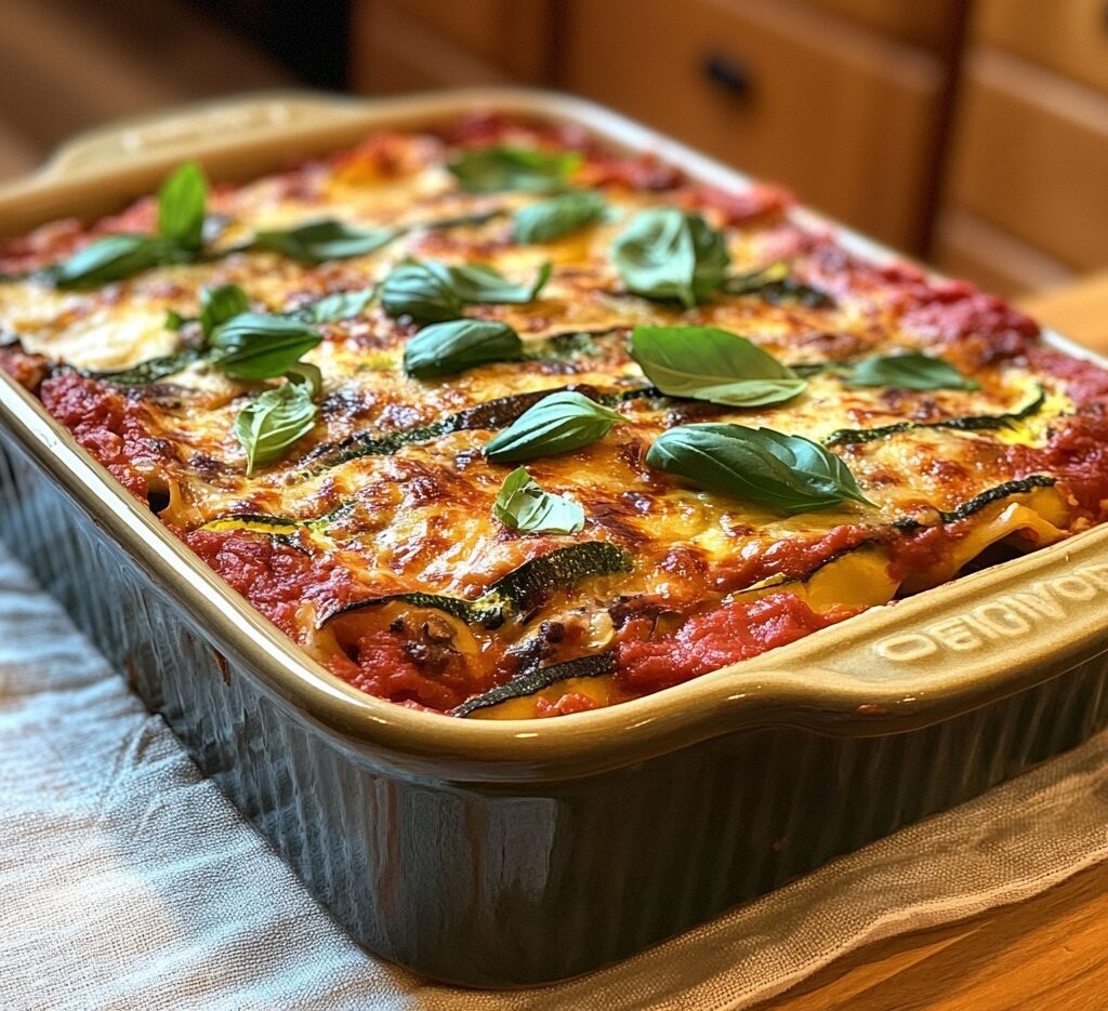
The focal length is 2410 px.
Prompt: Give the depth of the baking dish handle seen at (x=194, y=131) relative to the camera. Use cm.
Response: The depth of the baking dish handle seen at (x=194, y=131) is 86.2 cm.

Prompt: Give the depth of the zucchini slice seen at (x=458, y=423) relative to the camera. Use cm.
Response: The depth of the zucchini slice seen at (x=458, y=423) is 62.5 cm.

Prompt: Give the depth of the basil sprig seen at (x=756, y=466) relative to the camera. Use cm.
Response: The depth of the basil sprig seen at (x=756, y=466) is 58.6 cm.

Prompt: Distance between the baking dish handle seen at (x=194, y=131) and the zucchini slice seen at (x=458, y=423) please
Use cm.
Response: The estimated distance from the zucchini slice seen at (x=458, y=423) to the baking dish handle seen at (x=194, y=131) is 28.1 cm.

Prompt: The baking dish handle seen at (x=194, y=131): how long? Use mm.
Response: The maximum extent of the baking dish handle seen at (x=194, y=131) is roughly 115 mm.

